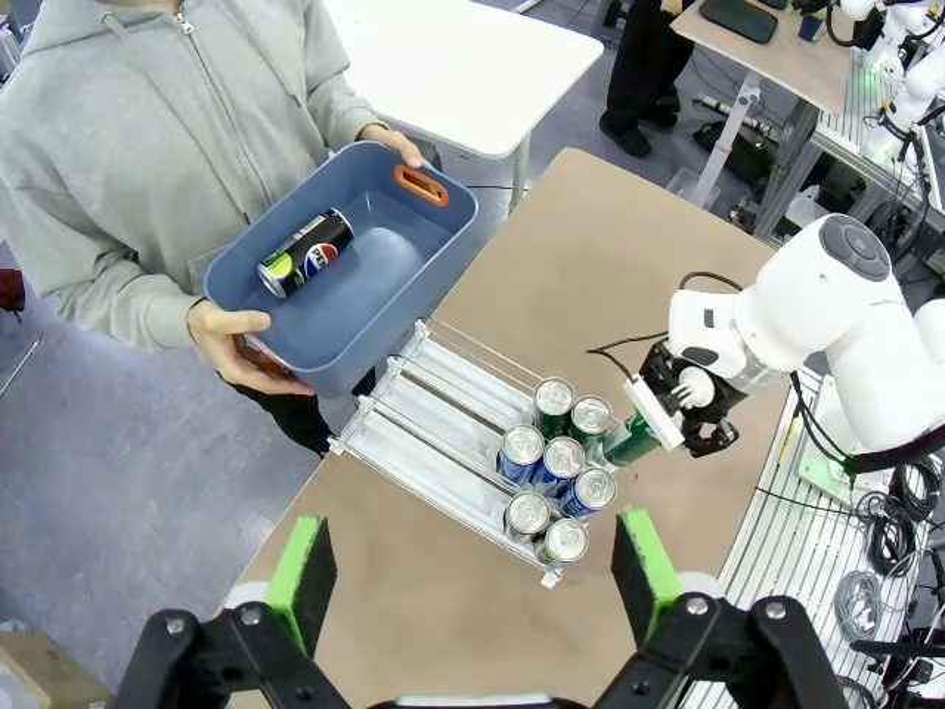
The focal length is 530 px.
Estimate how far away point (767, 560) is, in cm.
82.1
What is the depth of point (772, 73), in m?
1.258
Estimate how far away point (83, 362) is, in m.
1.781
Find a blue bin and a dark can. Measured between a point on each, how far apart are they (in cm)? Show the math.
Blue bin: at (343, 321), depth ~ 60.7 cm
Dark can: at (552, 395), depth ~ 66.4 cm
Difference in the image plane ~ 26.7 cm
Depth difference = 66.4 - 60.7 = 5.7 cm
Total distance = sqrt(difference in the image plane**2 + depth difference**2) = sqrt(26.7**2 + 5.7**2) = 27.3 cm
